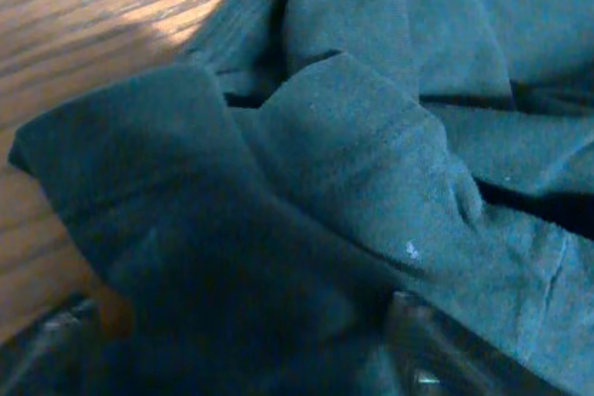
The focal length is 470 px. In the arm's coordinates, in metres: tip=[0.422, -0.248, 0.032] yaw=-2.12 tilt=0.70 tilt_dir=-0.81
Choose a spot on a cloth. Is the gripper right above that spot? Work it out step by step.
Cloth: at (410, 129)
Where the gripper would land: (239, 316)
Error right in the picture ≈ 0.036 m
Error up in the picture ≈ 0.039 m
Picture right, in the arm's axes = (cos(yaw), sin(yaw)) = (cos(-2.12), sin(-2.12)) = (-0.522, -0.853)
Picture up, in the arm's axes = (-sin(yaw), cos(yaw)) = (0.853, -0.522)
Move = error right × picture right + error up × picture up = 0.036 × (-0.522, -0.853) + 0.039 × (0.853, -0.522) = (0.014, -0.051) m
Target = tip + move = (0.422, -0.248) + (0.014, -0.051) = (0.436, -0.299) m
Distance to move = √(0.014² + (-0.051)²) = 0.053 m
Lined up (within 0.02 m)? 0.053 ≥ 0.02, so no
